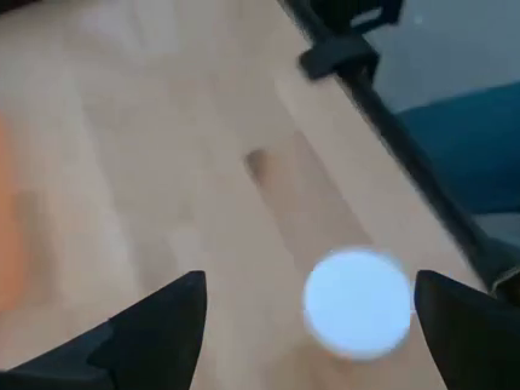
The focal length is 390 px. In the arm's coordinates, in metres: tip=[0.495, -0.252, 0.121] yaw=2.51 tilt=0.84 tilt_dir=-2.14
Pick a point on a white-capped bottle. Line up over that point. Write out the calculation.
White-capped bottle: at (359, 304)
Spot straight below the gripper: (312, 333)
Error right in the image ≈ 0.020 m
Error up in the image ≈ 0.011 m
Image right, in the arm's axes = (cos(yaw), sin(yaw)) = (cos(2.51), sin(2.51)) = (-0.807, 0.590)
Image up, in the arm's axes = (-sin(yaw), cos(yaw)) = (-0.590, -0.807)
Move = error right × image right + error up × image up = 0.020 × (-0.807, 0.590) + 0.011 × (-0.590, -0.807) = (-0.023, 0.003) m
Target = tip + move = (0.495, -0.252) + (-0.023, 0.003) = (0.472, -0.249) m
Length of the move = √((-0.023)² + 0.003²) = 0.023 m
Lined up to begin with (within 0.02 m)? 0.023 ≥ 0.02, so no
